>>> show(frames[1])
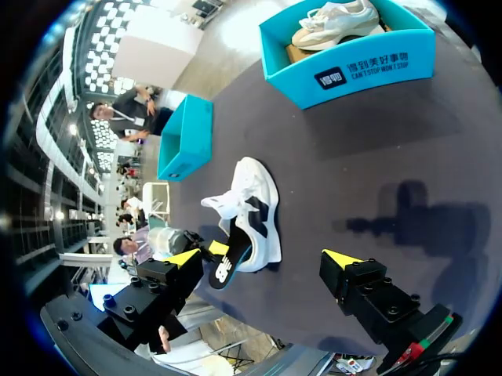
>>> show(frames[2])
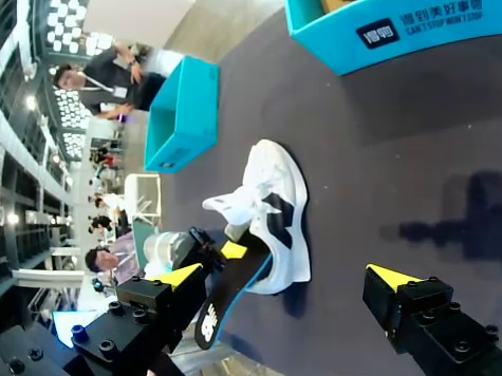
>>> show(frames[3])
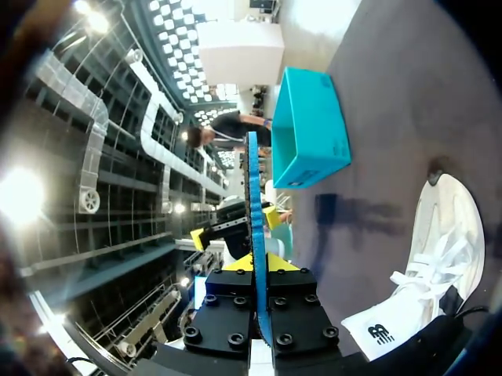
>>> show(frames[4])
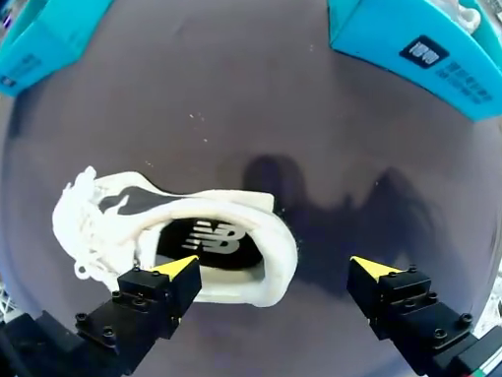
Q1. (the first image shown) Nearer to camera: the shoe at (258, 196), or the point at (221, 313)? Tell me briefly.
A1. Going with the shoe at (258, 196).

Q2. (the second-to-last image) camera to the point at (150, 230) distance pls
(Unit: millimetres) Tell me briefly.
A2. 5298 mm, roughly.

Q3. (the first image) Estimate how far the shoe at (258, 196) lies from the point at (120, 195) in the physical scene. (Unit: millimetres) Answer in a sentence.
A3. They're about 8114 mm apart.

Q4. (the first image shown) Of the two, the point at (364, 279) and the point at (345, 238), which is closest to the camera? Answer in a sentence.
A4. It looks like the point at (364, 279) is nearer.

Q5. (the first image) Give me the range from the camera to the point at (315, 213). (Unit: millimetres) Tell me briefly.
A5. Around 342 mm.

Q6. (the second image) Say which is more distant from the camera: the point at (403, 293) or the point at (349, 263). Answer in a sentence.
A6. The more distant is the point at (349, 263).

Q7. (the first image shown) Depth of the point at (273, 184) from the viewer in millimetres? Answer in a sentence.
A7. Its depth is about 407 mm.

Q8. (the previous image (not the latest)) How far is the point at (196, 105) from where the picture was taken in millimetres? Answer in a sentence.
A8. That's 6904 mm.

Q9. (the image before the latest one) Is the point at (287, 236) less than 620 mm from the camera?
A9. No.

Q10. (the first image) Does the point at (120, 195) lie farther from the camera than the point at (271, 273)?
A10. Yes.

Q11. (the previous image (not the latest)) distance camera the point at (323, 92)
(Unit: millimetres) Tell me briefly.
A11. Roughly 366 mm.

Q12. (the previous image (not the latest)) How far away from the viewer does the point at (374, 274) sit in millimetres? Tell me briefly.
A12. About 236 mm from the camera.

